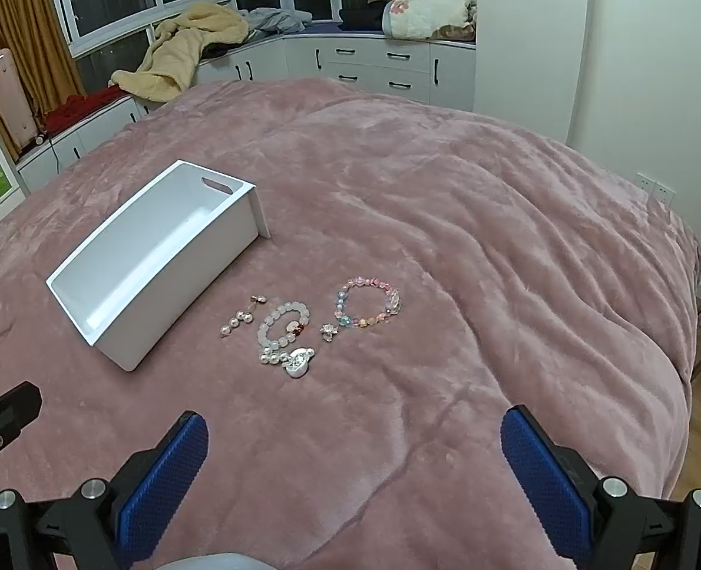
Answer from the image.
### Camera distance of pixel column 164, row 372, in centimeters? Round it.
40 centimeters

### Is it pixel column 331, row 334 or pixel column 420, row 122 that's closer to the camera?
pixel column 331, row 334

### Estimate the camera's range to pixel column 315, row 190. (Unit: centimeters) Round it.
60 centimeters

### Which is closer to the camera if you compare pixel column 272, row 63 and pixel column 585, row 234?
pixel column 585, row 234

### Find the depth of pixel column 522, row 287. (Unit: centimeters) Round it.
41 centimeters

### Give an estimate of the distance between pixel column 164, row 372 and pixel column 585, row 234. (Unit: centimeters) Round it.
60 centimeters

